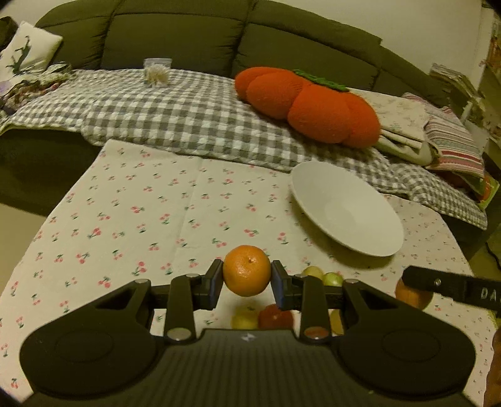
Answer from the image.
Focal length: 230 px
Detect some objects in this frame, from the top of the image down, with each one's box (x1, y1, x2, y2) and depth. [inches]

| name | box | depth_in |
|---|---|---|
| dark green sofa | [0, 0, 447, 215] | 27.8 |
| orange pumpkin cushion | [235, 67, 380, 148] | 15.2 |
| checkered blanket | [0, 70, 487, 229] | 15.9 |
| white plate | [291, 161, 404, 257] | 15.0 |
| green fruit | [302, 266, 324, 280] | 9.5 |
| green fruit | [323, 272, 343, 287] | 9.5 |
| red fruit | [258, 304, 294, 329] | 7.4 |
| green fruit | [231, 310, 259, 330] | 7.5 |

